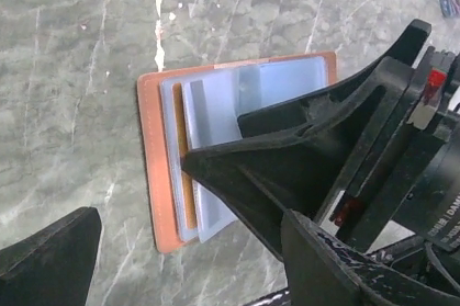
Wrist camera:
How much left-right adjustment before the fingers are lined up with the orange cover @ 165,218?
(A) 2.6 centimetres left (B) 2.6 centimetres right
(A)
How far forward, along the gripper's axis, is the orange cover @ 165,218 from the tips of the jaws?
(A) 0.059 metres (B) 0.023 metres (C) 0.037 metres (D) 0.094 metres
(A)
